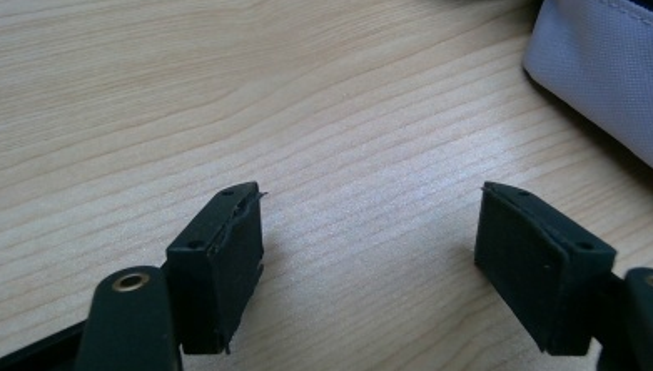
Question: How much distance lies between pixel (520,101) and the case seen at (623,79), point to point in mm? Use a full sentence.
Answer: The segment joining pixel (520,101) and the case seen at (623,79) has a length of 31mm.

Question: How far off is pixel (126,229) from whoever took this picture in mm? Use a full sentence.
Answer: The camera is separated from pixel (126,229) by 111mm.

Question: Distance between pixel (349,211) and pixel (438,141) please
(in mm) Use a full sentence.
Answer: Between pixel (349,211) and pixel (438,141), the distance is 42mm.

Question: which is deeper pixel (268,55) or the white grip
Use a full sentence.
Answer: I can't tell, because I don't see any white grip.

